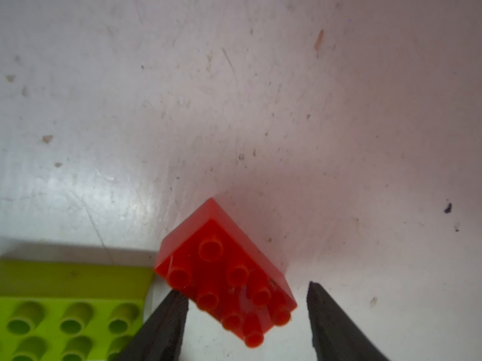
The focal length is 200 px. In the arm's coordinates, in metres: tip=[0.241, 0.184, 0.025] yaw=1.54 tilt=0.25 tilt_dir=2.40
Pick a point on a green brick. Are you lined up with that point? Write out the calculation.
Green brick: pixel (54, 300)
Going straight down, the gripper lands at: (243, 294)
Error right in the picture ≈ -0.072 m
Error up in the picture ≈ 0.012 m, ignoring height (the point only appears below the landing spot because of the viewpoint)
Picture right, in the arm's axes = (cos(yaw), sin(yaw)) = (cos(1.54), sin(1.54)) = (0.031, 1.000)
Picture up, in the arm's axes = (-sin(yaw), cos(yaw)) = (-1.000, 0.031)
Move = error right × picture right + error up × picture up = -0.072 × (0.031, 1.000) + 0.012 × (-1.000, 0.031) = (-0.014, -0.072) m
New position = tip + move = (0.241, 0.184) + (-0.014, -0.072) = (0.227, 0.112) m
Length of the move = √((-0.014)² + (-0.072)²) = 0.073 m
Lined up (within 0.02 m)? 0.073 ≥ 0.02, so no
